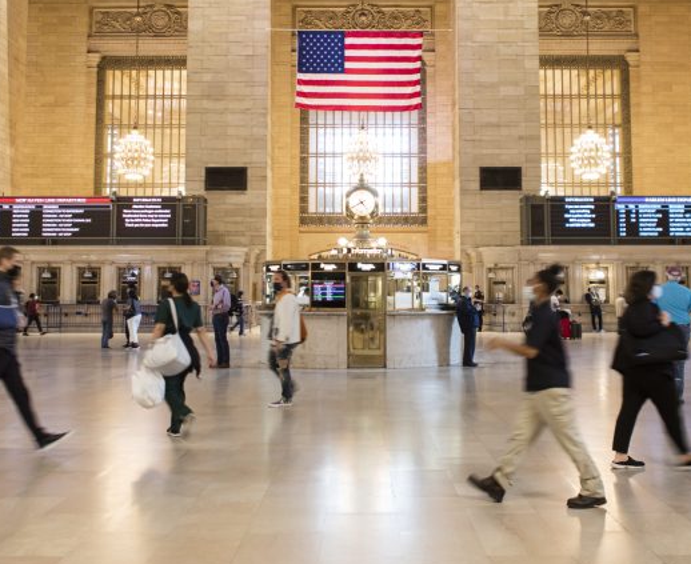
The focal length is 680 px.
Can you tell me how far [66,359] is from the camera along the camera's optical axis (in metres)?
12.4

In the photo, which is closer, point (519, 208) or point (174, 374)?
point (174, 374)

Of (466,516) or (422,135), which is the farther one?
(422,135)

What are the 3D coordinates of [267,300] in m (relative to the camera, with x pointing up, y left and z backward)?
(-0.35, 1.45, -12.56)

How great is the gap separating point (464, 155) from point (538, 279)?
16.8 metres

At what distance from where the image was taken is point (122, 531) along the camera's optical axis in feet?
11.6

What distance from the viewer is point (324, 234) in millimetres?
26756

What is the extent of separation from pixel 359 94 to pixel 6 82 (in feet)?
36.9

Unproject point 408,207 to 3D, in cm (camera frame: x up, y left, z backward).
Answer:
(299, -253, -2699)

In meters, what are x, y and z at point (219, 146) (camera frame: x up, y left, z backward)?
(4.15, 3.85, -20.57)

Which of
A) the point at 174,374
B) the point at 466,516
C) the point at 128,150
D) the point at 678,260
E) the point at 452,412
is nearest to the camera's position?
the point at 466,516

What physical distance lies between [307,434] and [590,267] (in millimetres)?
15800

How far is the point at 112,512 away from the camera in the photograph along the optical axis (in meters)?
3.84

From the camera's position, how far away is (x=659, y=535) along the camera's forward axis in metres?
3.46

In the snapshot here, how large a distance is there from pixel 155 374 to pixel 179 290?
94 centimetres

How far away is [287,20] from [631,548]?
26690 millimetres

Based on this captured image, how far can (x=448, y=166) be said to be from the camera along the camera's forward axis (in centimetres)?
2653

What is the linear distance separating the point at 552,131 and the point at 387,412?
23285 mm

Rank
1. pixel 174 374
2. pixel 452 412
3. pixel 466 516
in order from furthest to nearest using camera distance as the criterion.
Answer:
pixel 452 412, pixel 174 374, pixel 466 516

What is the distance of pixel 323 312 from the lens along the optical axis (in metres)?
11.2

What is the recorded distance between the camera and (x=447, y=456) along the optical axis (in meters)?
5.18

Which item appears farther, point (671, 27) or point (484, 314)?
point (671, 27)

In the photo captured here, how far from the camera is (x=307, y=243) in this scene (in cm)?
2677
